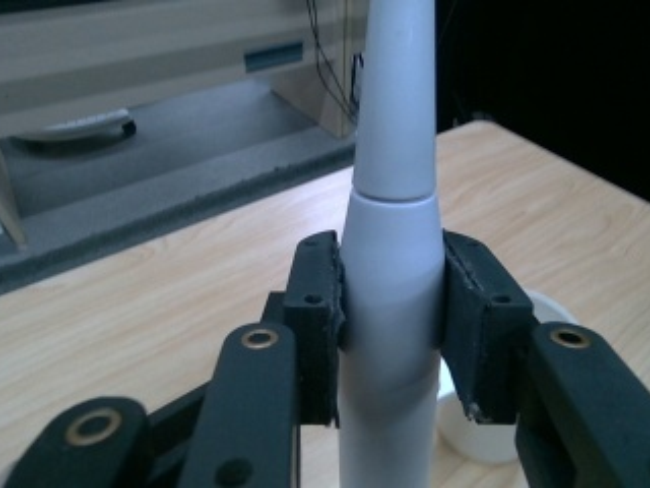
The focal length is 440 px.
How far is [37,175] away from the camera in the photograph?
152.5cm

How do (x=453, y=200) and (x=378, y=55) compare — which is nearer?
(x=378, y=55)

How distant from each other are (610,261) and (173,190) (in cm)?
131.4

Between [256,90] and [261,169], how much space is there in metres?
0.694

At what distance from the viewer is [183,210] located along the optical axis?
4.544ft

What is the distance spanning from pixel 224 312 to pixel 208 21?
112.6 centimetres

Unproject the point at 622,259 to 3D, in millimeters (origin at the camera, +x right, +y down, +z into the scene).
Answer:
(302, 15, 433)

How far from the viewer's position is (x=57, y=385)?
0.331m

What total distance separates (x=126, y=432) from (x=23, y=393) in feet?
1.130

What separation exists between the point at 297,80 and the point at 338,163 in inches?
18.38

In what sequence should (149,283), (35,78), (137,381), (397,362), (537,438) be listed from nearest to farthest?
(537,438)
(397,362)
(137,381)
(149,283)
(35,78)

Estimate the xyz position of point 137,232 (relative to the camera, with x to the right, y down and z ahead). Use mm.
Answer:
(-549, -33, 1302)

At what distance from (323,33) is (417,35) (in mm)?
1522

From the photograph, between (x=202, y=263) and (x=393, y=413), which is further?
(x=202, y=263)

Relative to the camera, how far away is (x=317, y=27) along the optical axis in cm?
142.5

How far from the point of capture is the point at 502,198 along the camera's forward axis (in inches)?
20.14

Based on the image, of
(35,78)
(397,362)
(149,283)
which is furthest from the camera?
(35,78)

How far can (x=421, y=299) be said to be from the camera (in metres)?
0.092

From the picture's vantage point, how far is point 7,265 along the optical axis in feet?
3.956

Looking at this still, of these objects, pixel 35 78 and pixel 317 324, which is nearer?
pixel 317 324

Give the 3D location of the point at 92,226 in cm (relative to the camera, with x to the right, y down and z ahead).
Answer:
(-68.9, -5.2, 132.3)

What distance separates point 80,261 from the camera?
121.8 centimetres

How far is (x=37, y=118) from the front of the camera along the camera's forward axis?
1161mm
